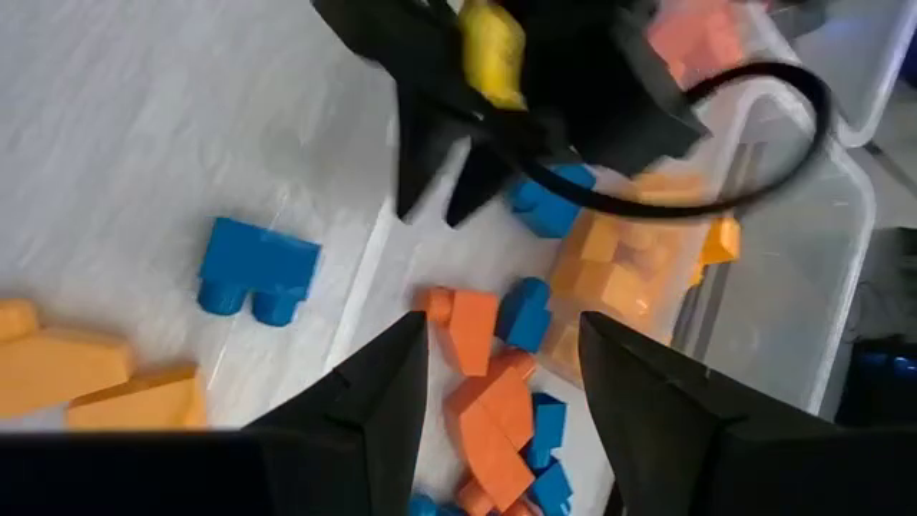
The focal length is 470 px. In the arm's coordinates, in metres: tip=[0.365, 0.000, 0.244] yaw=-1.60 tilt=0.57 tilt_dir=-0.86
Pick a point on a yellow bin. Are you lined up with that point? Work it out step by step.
Yellow bin: pixel (774, 245)
Spot straight below the gripper: (323, 285)
Gap right in the image ≈ 0.379 m
Gap up in the image ≈ 0.033 m
Image right, in the arm's axes = (cos(yaw), sin(yaw)) = (cos(-1.60), sin(-1.60)) = (-0.029, -1.000)
Image up, in the arm's axes = (-sin(yaw), cos(yaw)) = (1.000, -0.029)
Move = gap right × image right + gap up × image up = 0.379 × (-0.029, -1.000) + 0.033 × (1.000, -0.029) = (0.022, -0.380) m
Target = tip + move = (0.365, 0.000) + (0.022, -0.380) = (0.387, -0.380) m
Length of the move = √(0.022² + (-0.380)²) = 0.381 m
Lined up (within 0.02 m)? 0.381 ≥ 0.02, so no
